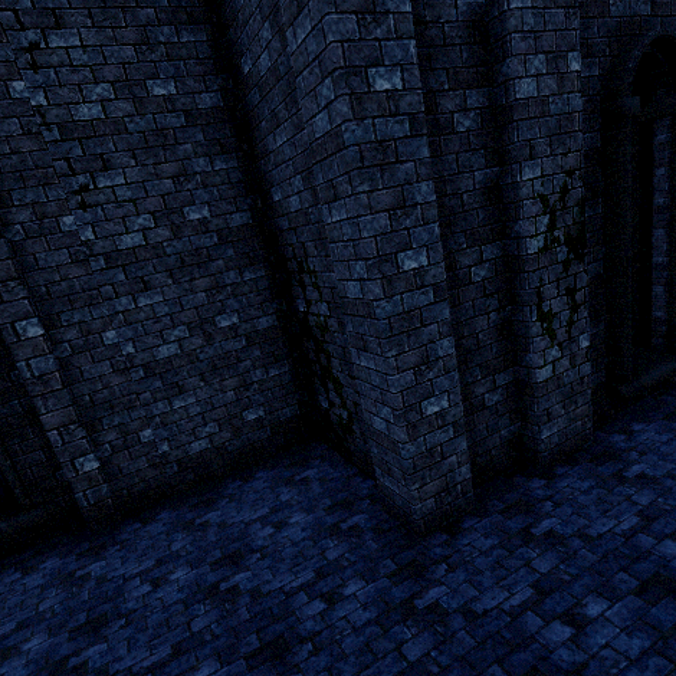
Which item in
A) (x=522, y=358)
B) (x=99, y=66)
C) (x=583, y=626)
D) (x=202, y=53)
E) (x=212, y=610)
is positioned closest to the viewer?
(x=583, y=626)

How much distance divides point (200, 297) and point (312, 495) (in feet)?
10.7

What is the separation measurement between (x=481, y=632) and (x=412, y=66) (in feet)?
15.7

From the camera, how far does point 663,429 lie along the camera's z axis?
599cm

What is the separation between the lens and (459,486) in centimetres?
502

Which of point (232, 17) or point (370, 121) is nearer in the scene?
point (370, 121)

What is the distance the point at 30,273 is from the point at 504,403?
19.9ft

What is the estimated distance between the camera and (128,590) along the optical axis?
16.3 feet

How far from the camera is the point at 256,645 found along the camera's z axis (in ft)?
12.8

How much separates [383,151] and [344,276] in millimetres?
1196

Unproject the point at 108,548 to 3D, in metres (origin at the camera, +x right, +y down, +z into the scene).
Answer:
(-3.03, 2.80, 5.84)

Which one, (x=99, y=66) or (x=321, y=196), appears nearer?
(x=321, y=196)

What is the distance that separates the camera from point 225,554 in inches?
207

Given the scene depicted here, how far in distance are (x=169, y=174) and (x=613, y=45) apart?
560 cm

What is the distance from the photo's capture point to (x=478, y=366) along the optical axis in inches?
209

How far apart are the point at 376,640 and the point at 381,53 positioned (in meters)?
4.91

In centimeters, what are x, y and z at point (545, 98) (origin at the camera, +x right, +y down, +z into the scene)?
(208, -237, 487)

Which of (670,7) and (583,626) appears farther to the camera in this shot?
(670,7)

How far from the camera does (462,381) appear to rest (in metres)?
5.23

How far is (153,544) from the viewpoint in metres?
5.73

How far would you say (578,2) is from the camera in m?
5.29

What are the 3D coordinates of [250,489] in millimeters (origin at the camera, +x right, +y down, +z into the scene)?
(-1281, 2256, 6590)

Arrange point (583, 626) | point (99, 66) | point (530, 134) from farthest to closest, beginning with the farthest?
point (99, 66) > point (530, 134) > point (583, 626)
